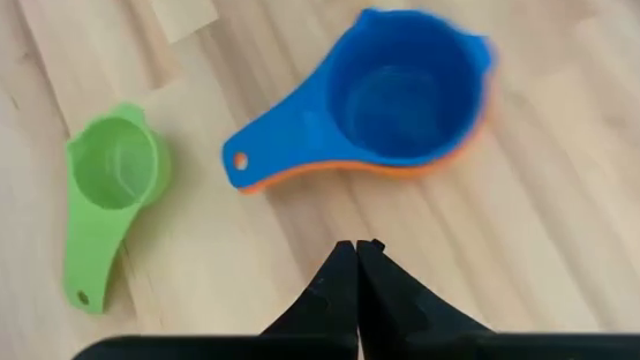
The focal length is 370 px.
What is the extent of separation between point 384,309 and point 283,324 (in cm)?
2.0

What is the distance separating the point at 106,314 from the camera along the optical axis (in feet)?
0.803

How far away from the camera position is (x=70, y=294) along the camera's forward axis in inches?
9.49

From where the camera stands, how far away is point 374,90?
234mm

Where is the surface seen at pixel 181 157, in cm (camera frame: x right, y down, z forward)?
(-9.5, -1.5, 25.6)

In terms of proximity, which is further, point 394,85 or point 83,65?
point 83,65

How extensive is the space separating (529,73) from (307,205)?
0.164 meters

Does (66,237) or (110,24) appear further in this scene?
(110,24)

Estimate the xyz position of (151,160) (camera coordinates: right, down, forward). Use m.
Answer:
(-0.106, -0.012, 0.235)

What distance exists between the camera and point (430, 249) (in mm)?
227

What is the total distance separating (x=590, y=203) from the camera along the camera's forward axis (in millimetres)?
220

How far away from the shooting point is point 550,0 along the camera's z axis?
0.793ft

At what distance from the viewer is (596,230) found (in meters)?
0.217

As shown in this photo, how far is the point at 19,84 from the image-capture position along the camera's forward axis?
0.921ft

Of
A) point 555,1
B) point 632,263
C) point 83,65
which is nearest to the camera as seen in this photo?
point 632,263

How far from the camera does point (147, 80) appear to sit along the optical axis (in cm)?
26.8

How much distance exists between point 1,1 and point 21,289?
22.2cm

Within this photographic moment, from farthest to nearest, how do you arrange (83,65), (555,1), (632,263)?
(83,65) > (555,1) > (632,263)

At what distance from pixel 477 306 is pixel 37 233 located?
0.978ft

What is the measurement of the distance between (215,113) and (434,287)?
7.19 inches

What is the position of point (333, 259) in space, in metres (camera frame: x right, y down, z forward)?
(0.003, 0.019, 0.091)

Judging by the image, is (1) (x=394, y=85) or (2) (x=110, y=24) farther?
(2) (x=110, y=24)
